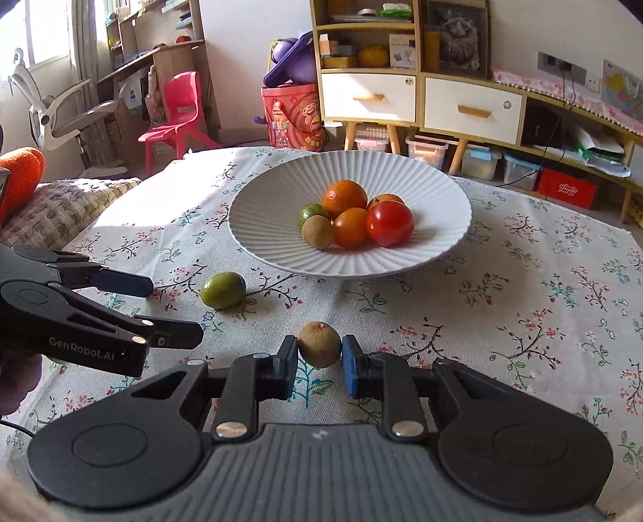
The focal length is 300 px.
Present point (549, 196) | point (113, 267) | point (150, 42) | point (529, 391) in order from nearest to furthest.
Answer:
point (529, 391)
point (113, 267)
point (549, 196)
point (150, 42)

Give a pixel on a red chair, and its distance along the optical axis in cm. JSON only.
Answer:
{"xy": [177, 117], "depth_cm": 128.2}

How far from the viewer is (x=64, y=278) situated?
0.499 feet

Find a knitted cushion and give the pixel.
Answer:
(60, 205)

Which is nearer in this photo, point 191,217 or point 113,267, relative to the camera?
point 113,267

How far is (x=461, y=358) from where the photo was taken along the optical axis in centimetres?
17.0

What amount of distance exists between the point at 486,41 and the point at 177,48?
155.5 cm

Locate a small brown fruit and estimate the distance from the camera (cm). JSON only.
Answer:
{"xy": [319, 346], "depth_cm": 12.8}

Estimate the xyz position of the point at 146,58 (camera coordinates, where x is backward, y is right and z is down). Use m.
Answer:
(-1.122, -0.957, -1.184)

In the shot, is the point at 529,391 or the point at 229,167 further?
the point at 229,167

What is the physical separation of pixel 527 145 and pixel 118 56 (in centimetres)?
263.4

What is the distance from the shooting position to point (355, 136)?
3.746 ft

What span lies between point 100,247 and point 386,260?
333 millimetres

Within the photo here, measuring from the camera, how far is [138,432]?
0.048 meters

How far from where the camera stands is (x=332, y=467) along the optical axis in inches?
1.82

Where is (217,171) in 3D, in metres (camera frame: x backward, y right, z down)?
(-0.405, -0.150, -0.149)

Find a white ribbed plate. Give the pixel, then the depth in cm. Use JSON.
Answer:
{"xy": [261, 249], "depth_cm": 21.5}

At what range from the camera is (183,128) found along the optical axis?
3.721ft

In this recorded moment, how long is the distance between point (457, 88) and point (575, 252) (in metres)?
0.863

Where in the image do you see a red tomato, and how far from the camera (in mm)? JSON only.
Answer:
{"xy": [389, 223], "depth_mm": 214}

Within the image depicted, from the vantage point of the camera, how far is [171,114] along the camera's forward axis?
4.186 feet

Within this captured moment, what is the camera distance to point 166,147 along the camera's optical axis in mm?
1434

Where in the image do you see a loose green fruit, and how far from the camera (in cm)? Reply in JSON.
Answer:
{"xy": [222, 289], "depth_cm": 20.7}
